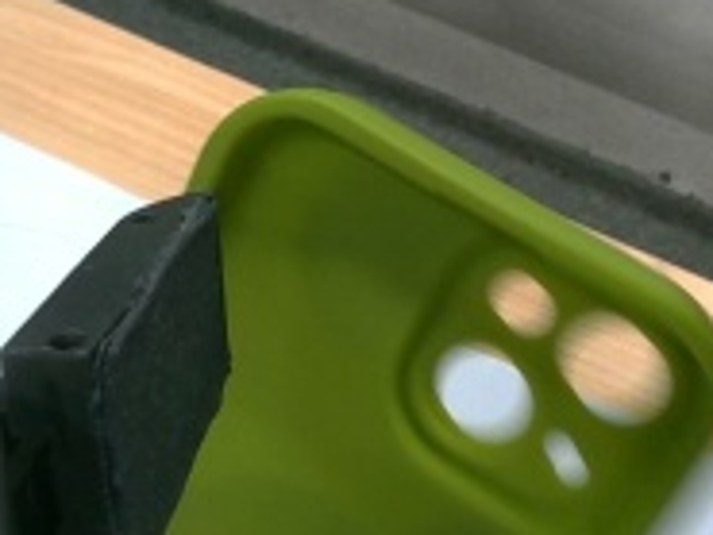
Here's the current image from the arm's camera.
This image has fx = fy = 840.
So how far is the spot at [244, 433] from the green phone case at [371, 429]? Use inches. Answer: 0.8 in
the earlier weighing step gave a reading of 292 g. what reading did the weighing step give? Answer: the weighing step gave a reading of 292 g.
How far is the spot at [649, 213] from me, looking through this camera? Use inches. Answer: 51.3 in
Which is nearer to us in this shot, the spot at [676, 244] or the spot at [360, 436]? Answer: the spot at [360, 436]
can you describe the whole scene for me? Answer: a green phone case with camera cutouts takes up most of the view, with a black gripper finger next to it on the left. behind it there's a light wood surface with something white on it. a dark grey area runs across the top.
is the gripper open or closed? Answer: can't tell, only one finger shows
Depth-wise, the spot at [148, 159] or the spot at [244, 433]: which comes first? Answer: the spot at [244, 433]
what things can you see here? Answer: there's a green phone case, a black gripper finger, a wooden surface, something flat and white, and a dark grey strip in the background.
